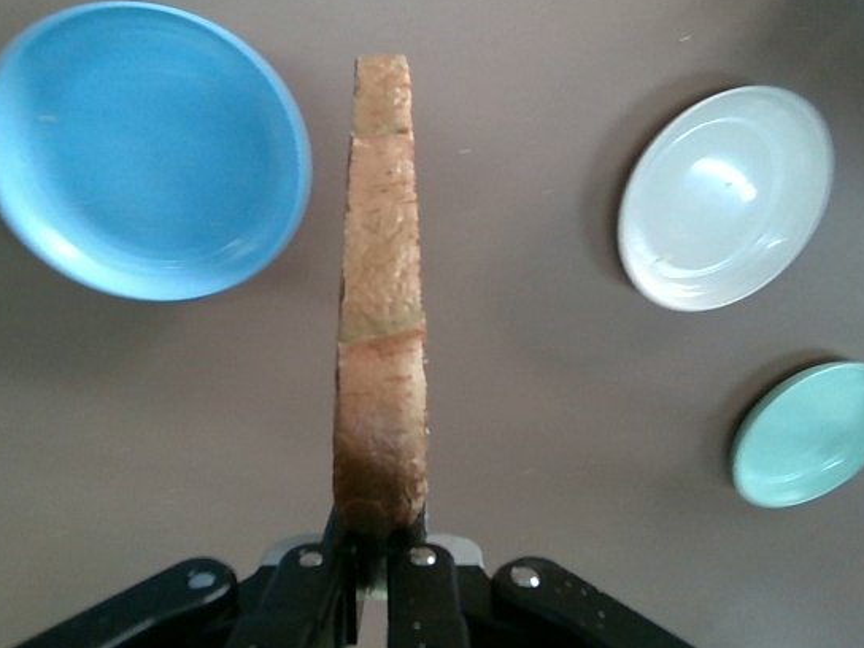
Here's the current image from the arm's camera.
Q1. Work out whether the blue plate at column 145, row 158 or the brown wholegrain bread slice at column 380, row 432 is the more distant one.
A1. The blue plate.

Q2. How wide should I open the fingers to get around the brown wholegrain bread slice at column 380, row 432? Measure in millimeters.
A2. I'd estimate 17mm.

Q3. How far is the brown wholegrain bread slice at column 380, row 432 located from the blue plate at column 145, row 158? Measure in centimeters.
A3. roughly 36.4cm

